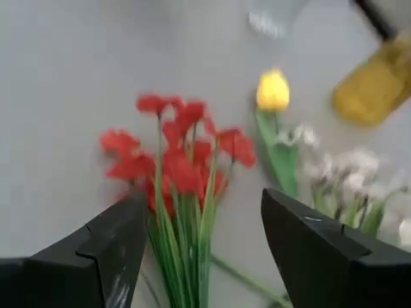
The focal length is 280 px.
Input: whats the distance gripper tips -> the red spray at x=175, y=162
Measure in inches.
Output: Something like 4.0 in.
